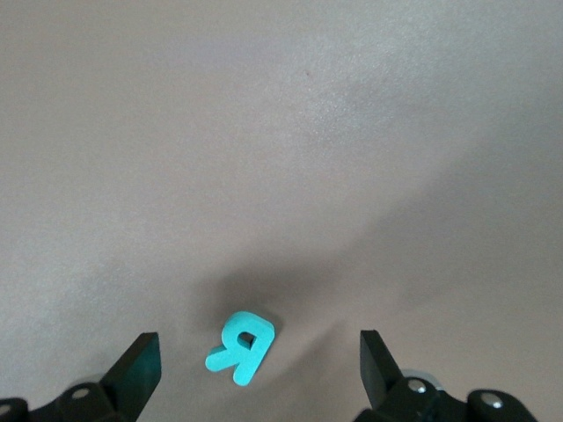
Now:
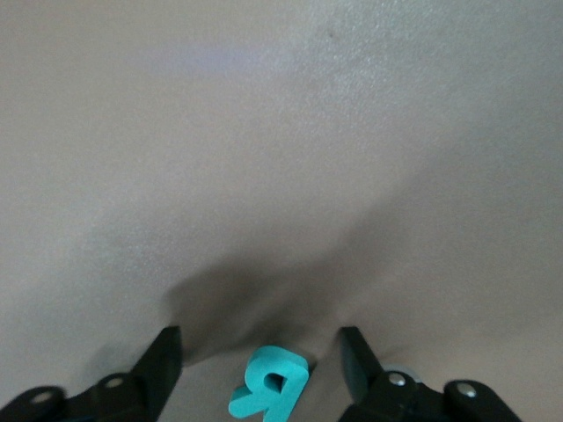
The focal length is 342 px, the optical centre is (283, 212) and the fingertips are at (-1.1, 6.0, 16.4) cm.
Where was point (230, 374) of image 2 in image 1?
[209, 335]
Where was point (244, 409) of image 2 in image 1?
[219, 363]
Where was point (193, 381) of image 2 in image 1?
[178, 344]
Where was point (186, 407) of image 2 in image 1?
[169, 366]
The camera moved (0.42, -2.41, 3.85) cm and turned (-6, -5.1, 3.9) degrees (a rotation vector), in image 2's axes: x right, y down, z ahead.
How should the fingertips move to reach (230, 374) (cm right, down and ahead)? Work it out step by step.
Same point in image 1: (209, 335)
Lens distortion: small
Corrected for the turn = (209, 335) rotated by (6, 5.1, -3.9) degrees = (249, 298)
Parallax in y = 298 - 374 = -76 px
Pixels from centre = 298 - 212 = 86 px
Depth = (focal length × move down - pixels from centre × move ahead) / parallax = (342 × (-2.41) - 86 × 3.85) / (-76) = (-824.22 - 331.1) / (-76) = -1155.32 / (-76) = 15.2 cm
Right of the camera ≈ -2.4 cm
Down from the camera ≈ 7.4 cm
Offset = (right, down, depth) - fingertips = (-2.4, 7.4, 15.2) - (-1.1, 6.0, 16.4) = (-1.3, 1.4, -1.2) cm
Would the fingertips close on that exact spot? maybe
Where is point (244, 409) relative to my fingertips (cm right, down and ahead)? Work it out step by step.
Same point in image 1: (219, 363)
Lens distortion: small
Corrected for the turn = (219, 363) rotated by (6, 5.1, -3.9) degrees = (261, 323)
Parallax in y = 323 - 409 = -86 px
Pixels from centre = 323 - 212 = 111 px
Depth = (focal length × move down - pixels from centre × move ahead) / parallax = (342 × (-2.41) - 111 × 3.85) / (-86) = (-824.22 - 427.35) / (-86) = -1251.57 / (-86) = 14.6 cm
Right of the camera ≈ -1.6 cm
Down from the camera ≈ 8.6 cm
Offset = (right, down, depth) - fingertips = (-1.6, 8.6, 14.6) - (-1.1, 6.0, 16.4) = (-0.5, 2.6, -1.8) cm
Would the fingertips close on that exact spot? no
